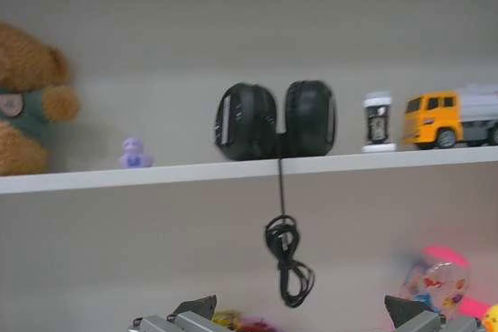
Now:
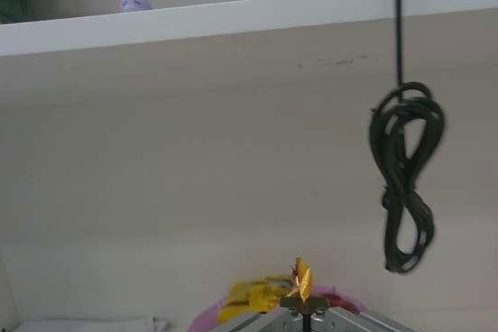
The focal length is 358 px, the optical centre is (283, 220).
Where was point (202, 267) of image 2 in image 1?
[167, 305]
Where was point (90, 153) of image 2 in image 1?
[82, 220]
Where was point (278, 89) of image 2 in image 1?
[224, 178]
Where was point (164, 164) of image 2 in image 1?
[139, 229]
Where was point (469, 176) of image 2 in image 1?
[357, 237]
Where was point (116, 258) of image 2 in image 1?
[97, 300]
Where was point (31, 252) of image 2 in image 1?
[26, 297]
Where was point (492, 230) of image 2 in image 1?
[376, 274]
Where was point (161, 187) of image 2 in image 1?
[137, 246]
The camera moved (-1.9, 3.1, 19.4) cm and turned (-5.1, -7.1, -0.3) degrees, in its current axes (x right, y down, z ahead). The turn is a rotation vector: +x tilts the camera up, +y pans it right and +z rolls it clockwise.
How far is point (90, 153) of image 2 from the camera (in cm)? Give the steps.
Match in image 1: (82, 220)
Lens distortion: small
Corrected for the turn = (82, 220) rotated by (5.1, 7.1, 0.3) degrees = (136, 188)
Shift in x = 136 - 90 = 46 px
Pixels from centre = 136 - 283 = -147 px
Depth = (focal length · move right - pixels from centre · move ahead) / shift = (358 · (-1.9) - (-147) · 19.4) / 46 = (-680.2 - (-2851.8)) / 46 = 2171.6 / 46 = 47.2 cm
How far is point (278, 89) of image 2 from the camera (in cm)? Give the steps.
Match in image 1: (224, 178)
Lens distortion: small
Corrected for the turn = (224, 178) rotated by (5.1, 7.1, 0.3) degrees = (269, 146)
Shift in y = 146 - 89 = 57 px
Pixels from centre = 146 - 220 = -74 px
Depth = (focal length · move down - pixels from centre · move ahead) / shift = (358 · 3.1 - (-74) · 19.4) / 57 = (1109.8 - (-1435.6)) / 57 = 2545.4 / 57 = 44.7 cm
